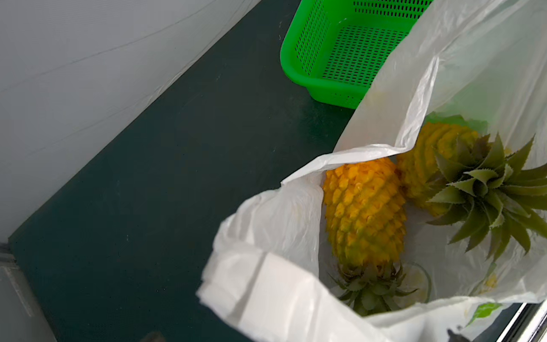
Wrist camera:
### In the actual world, the spot at 155,211 is how far from the spot at 169,175?
6.7 centimetres

### Q: distance between the spot at 112,175 and the spot at 523,327?
71.3 centimetres

### How much distance lies between the spot at 82,131 and the spot at 323,89, point to point?
46.7 centimetres

### How much distance separates the camera from the spot at 155,211?
54.1 centimetres

### Which one is more in the foreground, the spot at 541,143 or the spot at 323,89?
the spot at 541,143

### Guess how far the spot at 169,175 is from the lens.
56.3 centimetres

### Which one is deeper in the image, the spot at 523,327 or the spot at 82,131?
the spot at 82,131

